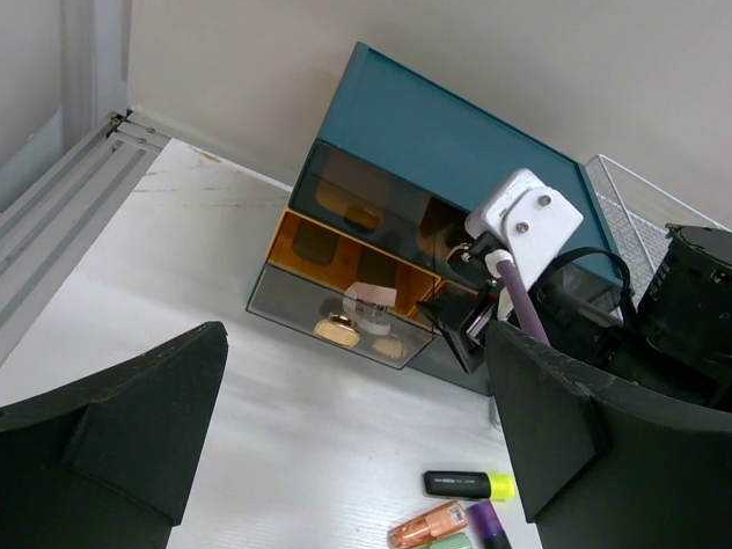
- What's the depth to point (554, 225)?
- roughly 23.1 centimeters
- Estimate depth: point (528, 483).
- roughly 10.7 centimeters
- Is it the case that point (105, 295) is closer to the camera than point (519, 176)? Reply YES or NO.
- NO
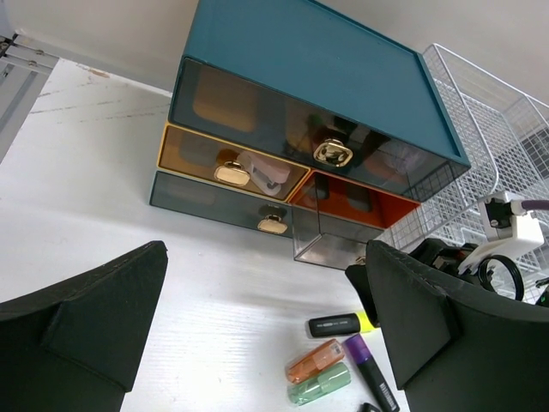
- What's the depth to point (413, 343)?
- roughly 9.8 centimeters
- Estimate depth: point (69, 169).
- roughly 42.7 centimeters
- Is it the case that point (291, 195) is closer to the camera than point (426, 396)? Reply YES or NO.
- NO
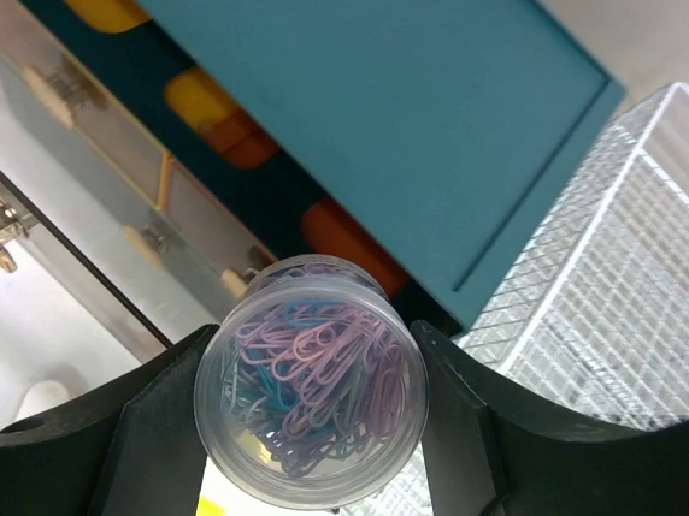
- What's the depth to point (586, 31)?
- roughly 35.7 centimeters
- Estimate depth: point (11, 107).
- roughly 38.4 centimeters
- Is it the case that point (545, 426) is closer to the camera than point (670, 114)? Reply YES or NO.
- YES
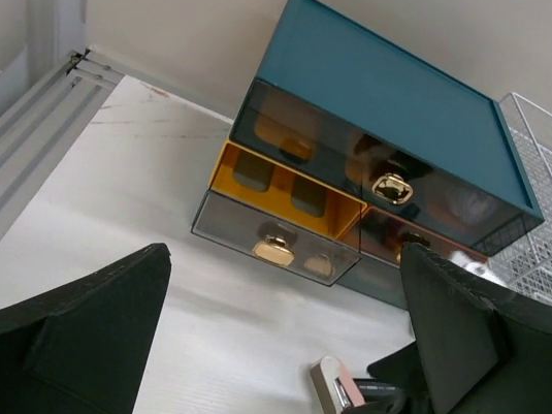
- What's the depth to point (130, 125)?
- roughly 57.6 centimeters
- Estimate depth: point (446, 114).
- roughly 46.1 centimeters
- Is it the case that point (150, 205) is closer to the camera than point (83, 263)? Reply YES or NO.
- NO
